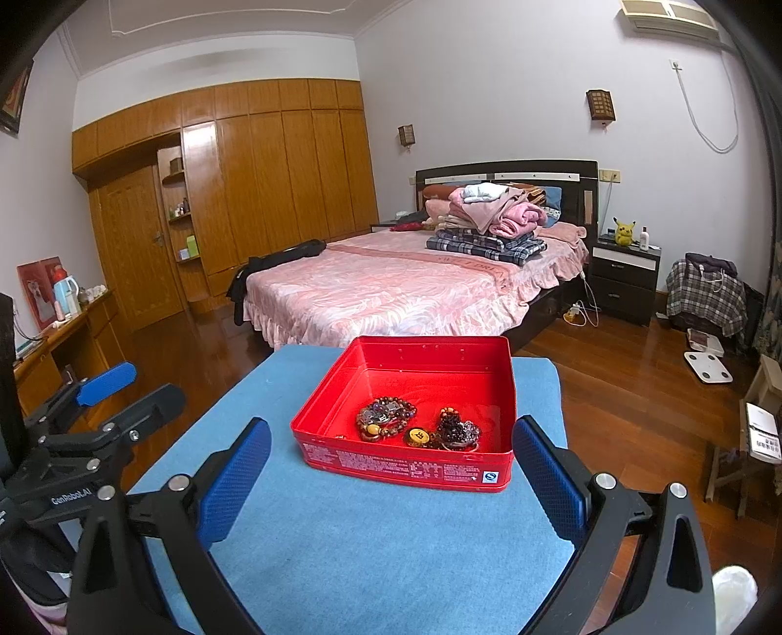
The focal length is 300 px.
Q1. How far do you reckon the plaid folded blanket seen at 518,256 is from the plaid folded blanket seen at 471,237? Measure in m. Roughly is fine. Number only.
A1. 0.27

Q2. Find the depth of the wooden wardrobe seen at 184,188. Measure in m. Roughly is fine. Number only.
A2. 2.41

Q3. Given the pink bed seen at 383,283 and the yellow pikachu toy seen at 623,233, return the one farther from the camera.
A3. yellow pikachu toy

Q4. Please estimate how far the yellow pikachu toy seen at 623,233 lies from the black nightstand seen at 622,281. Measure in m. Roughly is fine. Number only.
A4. 0.30

